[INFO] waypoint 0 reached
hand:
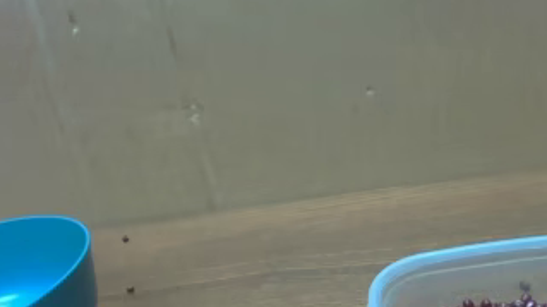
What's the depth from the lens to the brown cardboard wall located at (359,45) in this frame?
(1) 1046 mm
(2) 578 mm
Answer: (2)
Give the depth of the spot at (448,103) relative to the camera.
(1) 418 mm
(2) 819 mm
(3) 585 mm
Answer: (3)
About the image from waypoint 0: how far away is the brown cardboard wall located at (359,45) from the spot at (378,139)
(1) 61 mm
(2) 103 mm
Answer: (2)
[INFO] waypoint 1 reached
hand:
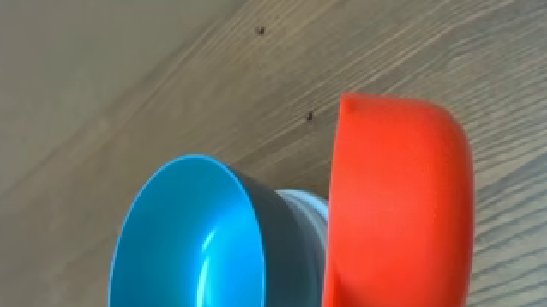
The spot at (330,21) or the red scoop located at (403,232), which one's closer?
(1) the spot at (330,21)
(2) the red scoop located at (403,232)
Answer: (2)
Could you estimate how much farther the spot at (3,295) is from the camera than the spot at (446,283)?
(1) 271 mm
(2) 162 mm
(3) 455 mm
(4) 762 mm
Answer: (4)
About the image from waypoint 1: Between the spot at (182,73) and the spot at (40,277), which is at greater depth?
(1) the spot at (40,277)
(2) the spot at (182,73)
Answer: (1)
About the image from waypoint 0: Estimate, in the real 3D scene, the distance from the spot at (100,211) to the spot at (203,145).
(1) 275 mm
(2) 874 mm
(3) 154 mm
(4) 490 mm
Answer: (3)
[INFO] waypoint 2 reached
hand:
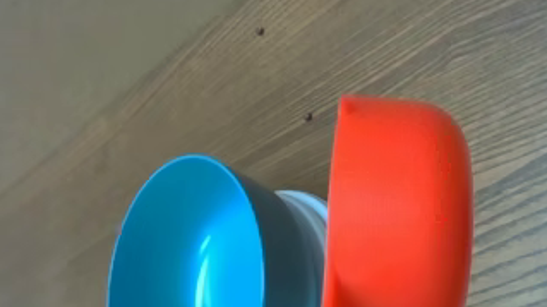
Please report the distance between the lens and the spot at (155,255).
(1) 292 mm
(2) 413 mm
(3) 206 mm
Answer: (2)
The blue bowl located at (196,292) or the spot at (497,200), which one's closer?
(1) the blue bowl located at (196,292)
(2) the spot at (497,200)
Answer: (2)
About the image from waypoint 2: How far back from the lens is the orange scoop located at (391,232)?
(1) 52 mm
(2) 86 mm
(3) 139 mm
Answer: (2)
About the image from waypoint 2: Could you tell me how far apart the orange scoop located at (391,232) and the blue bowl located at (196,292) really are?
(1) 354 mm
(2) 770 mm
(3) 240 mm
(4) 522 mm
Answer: (1)
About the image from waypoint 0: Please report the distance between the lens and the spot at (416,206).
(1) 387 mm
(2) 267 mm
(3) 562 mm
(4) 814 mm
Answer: (3)
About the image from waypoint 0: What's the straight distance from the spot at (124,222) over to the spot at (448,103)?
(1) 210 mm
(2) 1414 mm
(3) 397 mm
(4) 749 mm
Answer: (3)
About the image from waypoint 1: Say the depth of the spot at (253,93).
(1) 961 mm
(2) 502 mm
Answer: (2)
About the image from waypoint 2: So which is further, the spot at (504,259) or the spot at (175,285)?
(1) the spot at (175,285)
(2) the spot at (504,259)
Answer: (1)
